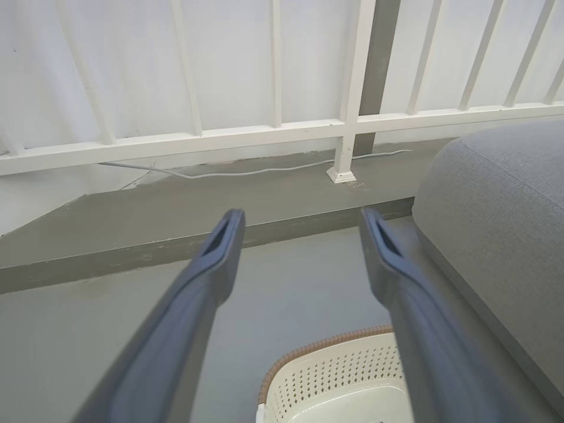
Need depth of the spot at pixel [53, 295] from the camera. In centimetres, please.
It's 63.5 cm away.

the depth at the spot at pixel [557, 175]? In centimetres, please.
The spot at pixel [557, 175] sits about 41.1 cm away.

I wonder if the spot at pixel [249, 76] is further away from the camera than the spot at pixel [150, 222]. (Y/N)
Y

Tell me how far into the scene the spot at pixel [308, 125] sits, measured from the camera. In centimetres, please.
It's 73.1 cm away.

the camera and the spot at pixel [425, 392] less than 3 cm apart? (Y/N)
N

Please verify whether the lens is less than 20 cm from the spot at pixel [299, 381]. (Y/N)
N

